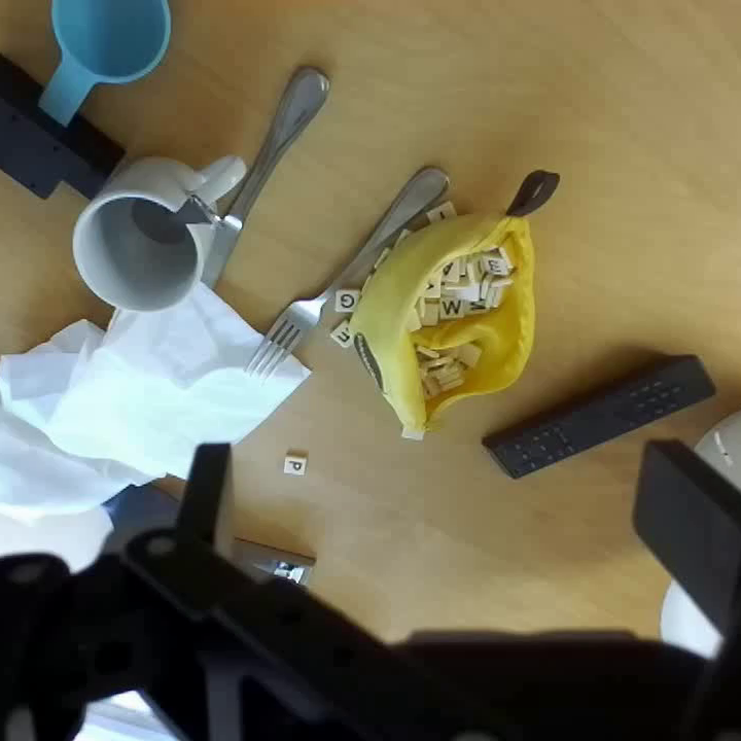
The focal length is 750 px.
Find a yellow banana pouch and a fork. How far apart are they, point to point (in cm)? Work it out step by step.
Yellow banana pouch: at (478, 233), depth ≈ 50.6 cm
Fork: at (427, 186), depth ≈ 53.7 cm
Difference across the image ≈ 4.8 cm
Depth difference = 53.7 − 50.6 = 3.1 cm
Straight-line distance = √(difference across the image² + depth difference²) = √(4.8² + 3.1²) = 5.7 cm
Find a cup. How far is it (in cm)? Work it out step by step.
Pixel: (139, 243)
Edges: (108, 302), (186, 166)
Size in the image = √((186 − 108)² + (302 − 166)²) = 157 px
Actual size ≈ 10.5 cm
Depth = focal length × actual size ÷ size in the image = 750 × 10.5 ÷ 157 = 50.2 cm
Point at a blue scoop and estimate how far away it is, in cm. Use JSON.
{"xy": [111, 32], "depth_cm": 49.8}
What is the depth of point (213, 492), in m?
0.134
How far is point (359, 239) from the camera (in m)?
0.570
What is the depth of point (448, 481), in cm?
69.2
